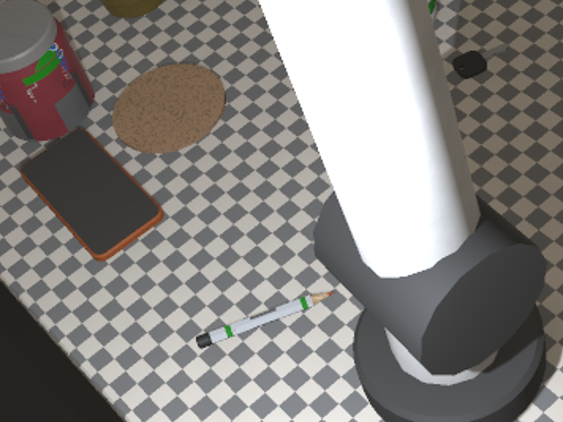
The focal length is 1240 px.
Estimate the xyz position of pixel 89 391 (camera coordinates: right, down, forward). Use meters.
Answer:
(-0.270, 0.254, 1.775)

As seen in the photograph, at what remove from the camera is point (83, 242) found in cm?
102.6

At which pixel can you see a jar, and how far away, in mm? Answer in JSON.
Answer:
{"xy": [29, 70], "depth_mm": 1052}

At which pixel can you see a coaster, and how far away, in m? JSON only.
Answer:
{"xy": [170, 108], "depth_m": 1.104}

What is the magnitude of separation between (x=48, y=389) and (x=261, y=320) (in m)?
0.93

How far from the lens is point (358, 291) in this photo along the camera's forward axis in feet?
2.55

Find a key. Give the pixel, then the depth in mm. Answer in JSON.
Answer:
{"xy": [475, 62], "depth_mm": 1055}

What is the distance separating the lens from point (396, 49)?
1.935 ft

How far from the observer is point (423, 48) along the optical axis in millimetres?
606

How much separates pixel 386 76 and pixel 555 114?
44.0cm

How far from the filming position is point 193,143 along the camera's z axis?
1.08m

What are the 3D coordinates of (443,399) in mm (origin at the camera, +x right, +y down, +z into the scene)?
(109, 126, 831)

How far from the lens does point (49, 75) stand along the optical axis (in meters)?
1.06

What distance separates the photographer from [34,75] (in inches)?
41.51

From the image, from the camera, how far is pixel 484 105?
102.8 centimetres

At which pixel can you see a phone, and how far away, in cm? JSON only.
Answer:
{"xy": [92, 195], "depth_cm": 105.6}
